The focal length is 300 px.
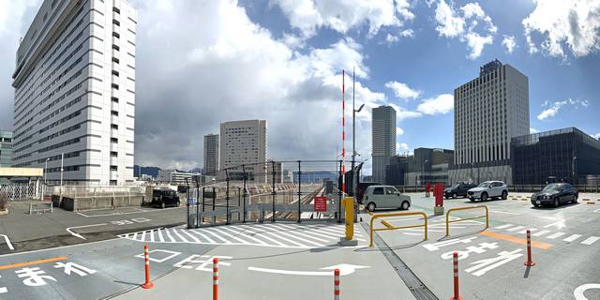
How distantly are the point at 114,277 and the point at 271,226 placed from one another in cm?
809

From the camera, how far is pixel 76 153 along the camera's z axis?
188 feet

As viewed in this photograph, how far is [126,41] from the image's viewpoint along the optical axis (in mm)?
62156

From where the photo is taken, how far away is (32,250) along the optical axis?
11.2 m

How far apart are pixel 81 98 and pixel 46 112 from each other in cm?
2721

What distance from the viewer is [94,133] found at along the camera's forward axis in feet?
180

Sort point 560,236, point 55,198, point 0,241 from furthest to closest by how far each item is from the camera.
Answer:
point 55,198
point 0,241
point 560,236

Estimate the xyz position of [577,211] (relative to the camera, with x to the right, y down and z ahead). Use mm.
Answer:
(15905, 3526, 17469)

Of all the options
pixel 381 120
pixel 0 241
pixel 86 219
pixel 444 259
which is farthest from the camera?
pixel 381 120

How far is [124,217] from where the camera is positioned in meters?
21.8

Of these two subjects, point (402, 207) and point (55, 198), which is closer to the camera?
point (402, 207)

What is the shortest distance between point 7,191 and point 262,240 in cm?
4625

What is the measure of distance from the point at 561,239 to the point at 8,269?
1757cm

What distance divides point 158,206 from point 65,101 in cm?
5193

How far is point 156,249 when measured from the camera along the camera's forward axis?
10.8 m

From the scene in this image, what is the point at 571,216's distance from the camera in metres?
15.8

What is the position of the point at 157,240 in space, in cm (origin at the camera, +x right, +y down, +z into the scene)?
(-601, 381, 1280)

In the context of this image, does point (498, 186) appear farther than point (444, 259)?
Yes

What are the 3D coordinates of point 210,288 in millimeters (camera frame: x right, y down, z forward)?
(-1999, 3087, 6793)

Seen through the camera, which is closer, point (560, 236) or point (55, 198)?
point (560, 236)

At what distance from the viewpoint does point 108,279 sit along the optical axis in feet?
24.8

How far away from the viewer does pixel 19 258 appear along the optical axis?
10070mm

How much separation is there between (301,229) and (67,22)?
78177mm
